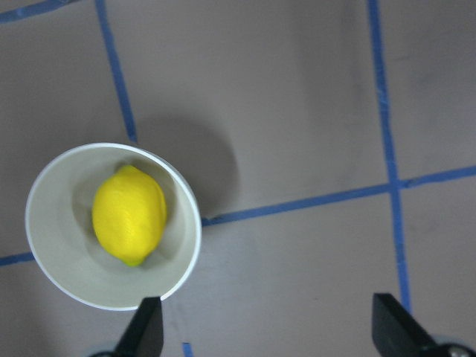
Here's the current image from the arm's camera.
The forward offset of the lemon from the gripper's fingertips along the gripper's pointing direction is 14.9 cm.
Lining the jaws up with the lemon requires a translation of 11.0 cm left and 1.3 cm up.
